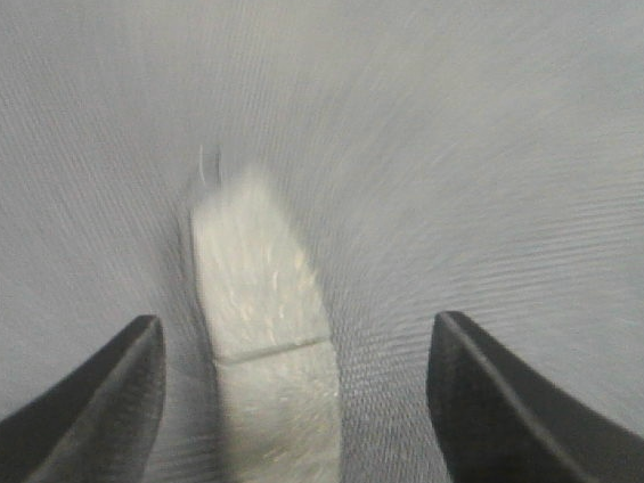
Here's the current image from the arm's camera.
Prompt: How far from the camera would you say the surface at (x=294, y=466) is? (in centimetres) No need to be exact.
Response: 17 centimetres.

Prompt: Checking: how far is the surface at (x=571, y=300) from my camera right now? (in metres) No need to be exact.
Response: 0.21 metres.

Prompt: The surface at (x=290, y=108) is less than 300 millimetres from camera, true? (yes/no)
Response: Yes.

